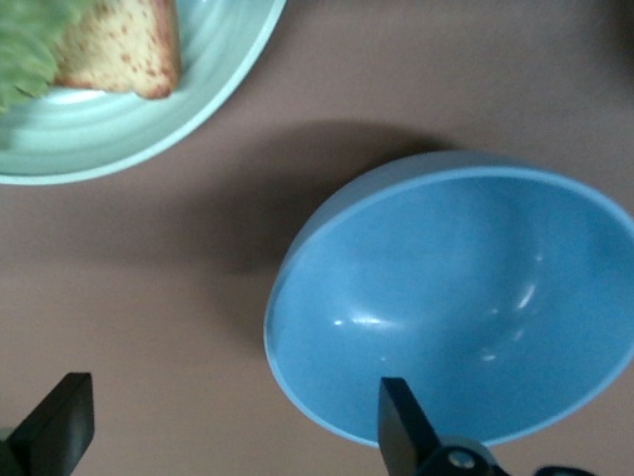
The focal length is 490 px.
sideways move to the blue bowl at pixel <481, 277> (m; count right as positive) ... 0.108
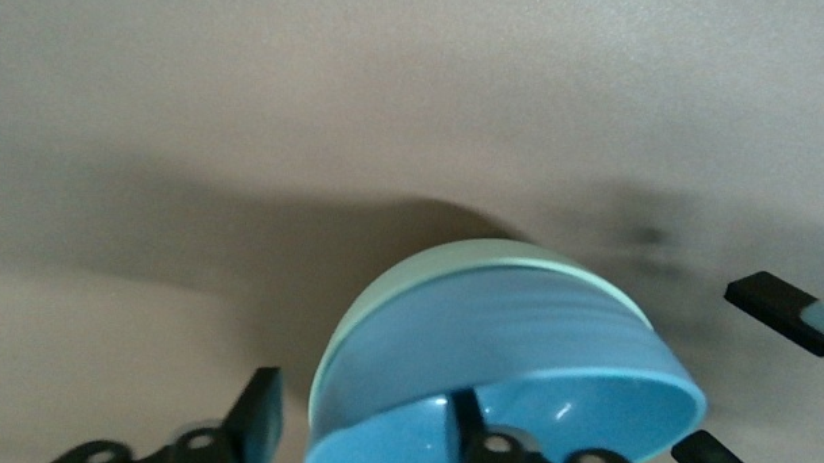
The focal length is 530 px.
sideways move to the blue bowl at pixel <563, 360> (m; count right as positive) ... 0.055
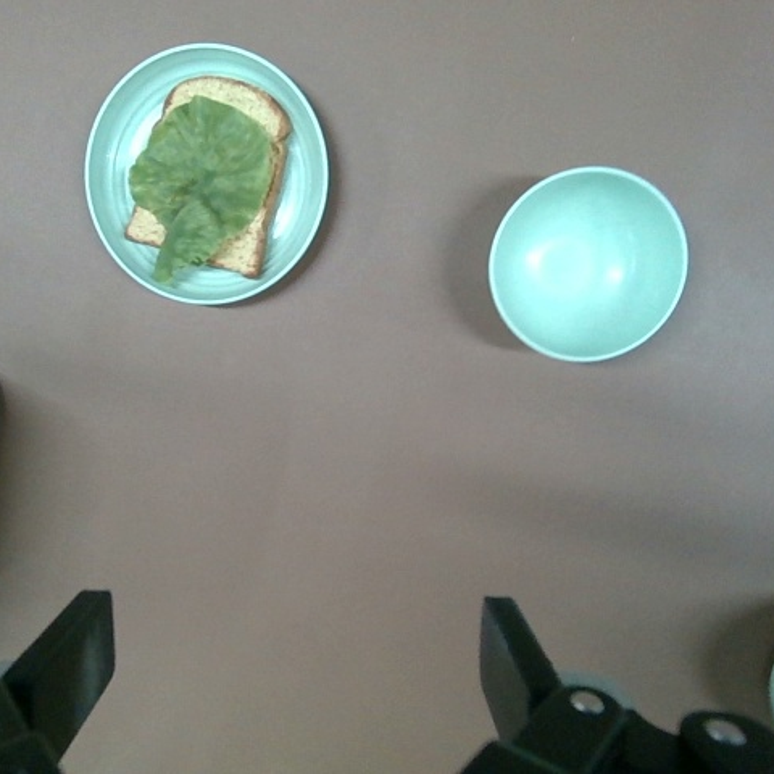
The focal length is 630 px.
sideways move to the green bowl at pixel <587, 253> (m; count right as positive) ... 0.201
